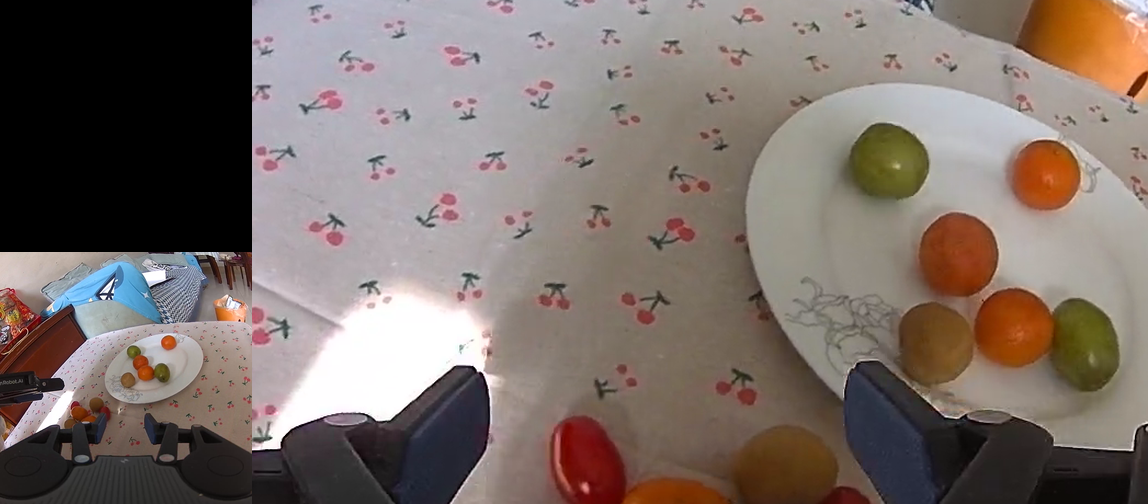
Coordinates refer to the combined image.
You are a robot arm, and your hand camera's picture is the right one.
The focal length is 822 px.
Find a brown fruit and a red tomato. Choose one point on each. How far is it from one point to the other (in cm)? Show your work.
Brown fruit: at (784, 467), depth ≈ 22.4 cm
Red tomato: at (586, 467), depth ≈ 22.2 cm
Offset across the image ≈ 5.7 cm
Depth offset = 22.4 - 22.2 = 0.2 cm
Straight-line distance = √(offset across the image² + depth offset²) = √(5.7² + 0.2²) = 5.7 cm
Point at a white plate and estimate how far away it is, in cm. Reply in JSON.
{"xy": [783, 192], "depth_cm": 31.9}
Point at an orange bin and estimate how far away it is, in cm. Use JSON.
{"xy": [1106, 37], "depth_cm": 75.5}
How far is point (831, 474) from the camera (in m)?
0.229
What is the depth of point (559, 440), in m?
0.228
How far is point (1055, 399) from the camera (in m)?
0.275
